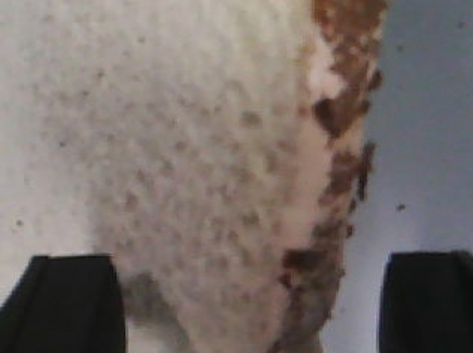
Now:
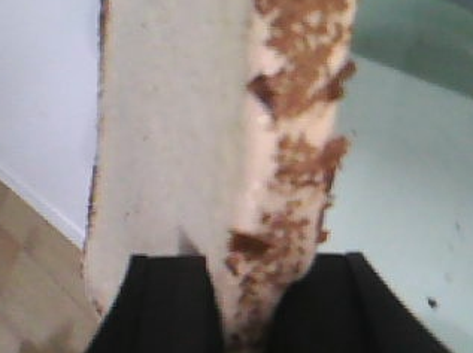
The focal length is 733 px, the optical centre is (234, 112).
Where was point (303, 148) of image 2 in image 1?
moved
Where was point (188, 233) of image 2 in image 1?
moved
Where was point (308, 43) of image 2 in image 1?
moved
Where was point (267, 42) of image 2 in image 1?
moved
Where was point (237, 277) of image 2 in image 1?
moved
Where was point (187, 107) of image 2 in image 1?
moved
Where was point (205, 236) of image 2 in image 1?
moved
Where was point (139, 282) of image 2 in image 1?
on the gripper
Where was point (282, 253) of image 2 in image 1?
moved
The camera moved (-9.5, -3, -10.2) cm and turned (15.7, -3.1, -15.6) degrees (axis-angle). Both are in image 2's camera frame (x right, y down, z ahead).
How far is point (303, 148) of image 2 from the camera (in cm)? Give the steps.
In image 1: it moved, so can't triangulate
Estimated depth ≈ 8.9 cm
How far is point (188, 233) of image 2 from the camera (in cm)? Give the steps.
In image 1: it moved, so can't triangulate
Estimated depth ≈ 11.0 cm
